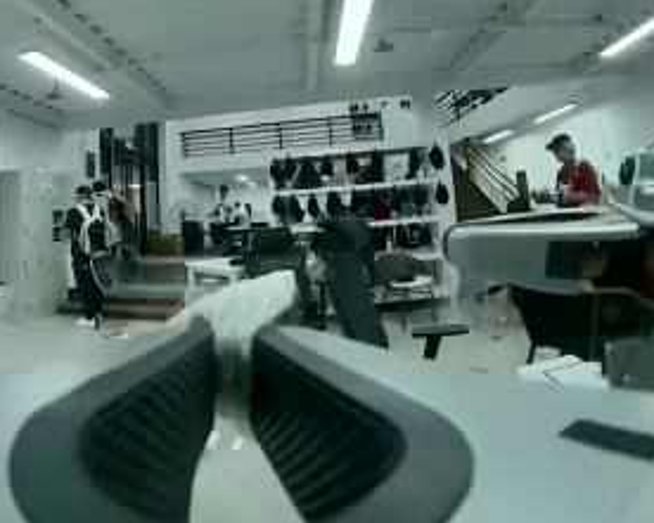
<question>Please tell me the depth of the table @ (x=212, y=268) as seen from the camera. I need it in feet. If it isn't there, say "null".</question>
<answer>10.5</answer>
